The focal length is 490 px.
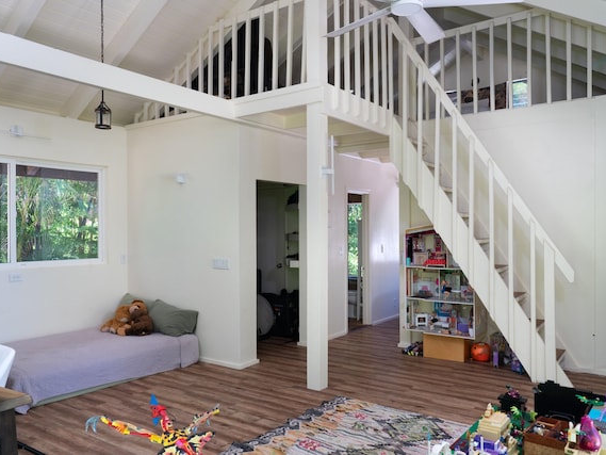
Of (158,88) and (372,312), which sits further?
(372,312)

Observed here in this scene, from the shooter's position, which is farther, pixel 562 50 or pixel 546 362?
pixel 562 50

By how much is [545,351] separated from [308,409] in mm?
2334

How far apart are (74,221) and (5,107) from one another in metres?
1.44

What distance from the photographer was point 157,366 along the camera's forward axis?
5.14m

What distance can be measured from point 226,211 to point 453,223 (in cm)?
245

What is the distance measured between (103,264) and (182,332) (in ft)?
4.69

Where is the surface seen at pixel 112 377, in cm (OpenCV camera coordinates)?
(-184, 145, 476)

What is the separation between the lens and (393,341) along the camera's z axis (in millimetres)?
6521

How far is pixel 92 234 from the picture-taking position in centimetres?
608

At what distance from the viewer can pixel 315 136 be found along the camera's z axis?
454cm

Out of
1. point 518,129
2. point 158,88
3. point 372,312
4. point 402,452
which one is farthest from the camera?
point 372,312

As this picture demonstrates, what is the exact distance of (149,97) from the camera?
428 cm

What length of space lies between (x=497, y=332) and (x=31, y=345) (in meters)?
5.04

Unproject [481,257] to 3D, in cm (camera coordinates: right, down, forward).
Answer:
(182, 30, 488)

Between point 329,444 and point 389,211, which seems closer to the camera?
point 329,444

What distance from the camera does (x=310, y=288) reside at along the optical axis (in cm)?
458

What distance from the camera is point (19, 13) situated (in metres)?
4.38

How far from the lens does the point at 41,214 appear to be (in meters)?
5.64

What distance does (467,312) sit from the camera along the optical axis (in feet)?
19.1

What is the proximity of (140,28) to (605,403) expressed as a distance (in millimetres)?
5070

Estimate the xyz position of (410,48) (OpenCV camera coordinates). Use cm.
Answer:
(122, -202, 546)

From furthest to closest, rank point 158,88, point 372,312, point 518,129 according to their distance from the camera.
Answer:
point 372,312, point 518,129, point 158,88
